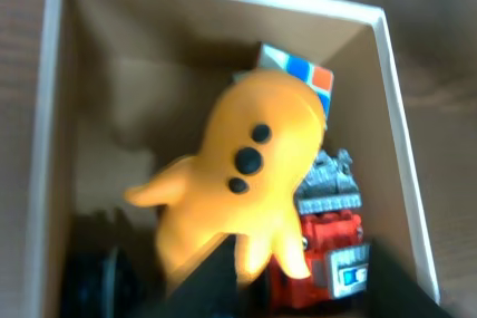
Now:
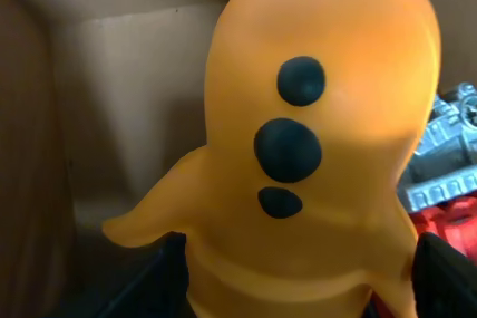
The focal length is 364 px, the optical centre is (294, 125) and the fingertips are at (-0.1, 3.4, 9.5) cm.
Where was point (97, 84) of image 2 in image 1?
[110, 100]
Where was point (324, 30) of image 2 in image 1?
[274, 114]
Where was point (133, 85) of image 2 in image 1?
[133, 105]
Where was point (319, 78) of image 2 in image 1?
[265, 133]
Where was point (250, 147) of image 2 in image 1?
[229, 156]
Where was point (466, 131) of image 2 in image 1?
[339, 176]
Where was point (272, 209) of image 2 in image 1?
[234, 188]
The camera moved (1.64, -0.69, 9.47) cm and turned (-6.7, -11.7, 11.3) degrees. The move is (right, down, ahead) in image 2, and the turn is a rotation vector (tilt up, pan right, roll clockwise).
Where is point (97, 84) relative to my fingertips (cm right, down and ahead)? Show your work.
In image 1: (110, 100)
Lens distortion: small
With the camera's turn undone = (110, 100) rotated by (6.7, 11.7, -11.3) degrees = (189, 88)
Disparity in x = 189 - 97 = 92 px
Pixels from centre = 189 - 294 = -105 px
Depth = (focal length * move right - pixels from centre * move ahead) / disparity = (364 * 1.64 - (-105) * 9.47) / 92 = (596.96 - (-994.35)) / 92 = 1591.31 / 92 = 17.3 cm
Right of the camera = (x - centre x) * depth / focal length = (97 - 294) * 17.3 / 364 = -9.4 cm
Down from the camera = (y - centre y) * depth / focal length = (84 - 125) * 17.3 / 364 = -1.9 cm
From the fingertips = (right, down, depth) - fingertips = (-9.4, -1.9, 17.3) - (-0.1, 3.4, 9.5) = (-9.3, -5.3, 7.8) cm
Would the fingertips close on that exact spot? no
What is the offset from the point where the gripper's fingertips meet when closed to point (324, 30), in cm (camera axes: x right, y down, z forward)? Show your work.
In image 1: (274, 114)
Lens distortion: small
With the camera's turn undone = (274, 114) rotated by (6.7, 11.7, -11.3) degrees = (342, 68)
Disparity in y = 68 - 30 = 38 px
Pixels from centre = 68 - 125 = -57 px
Depth = (focal length * move down - pixels from centre * move ahead) / disparity = (364 * (-0.69) - (-57) * 9.47) / 38 = (-251.16 - (-539.79)) / 38 = 288.63 / 38 = 7.6 cm
Right of the camera = (x - centre x) * depth / focal length = (324 - 294) * 7.6 / 364 = 0.6 cm
Down from the camera = (y - centre y) * depth / focal length = (30 - 125) * 7.6 / 364 = -2.0 cm
From the fingertips = (right, down, depth) - fingertips = (0.6, -2.0, 7.6) - (-0.1, 3.4, 9.5) = (0.7, -5.4, -1.9) cm
Would the fingertips close on that exact spot? no
